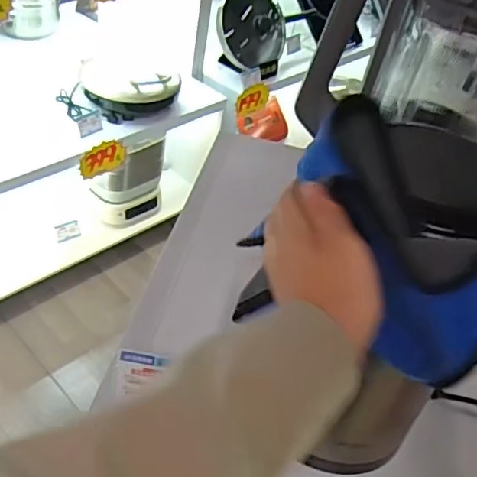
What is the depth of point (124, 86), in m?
1.840
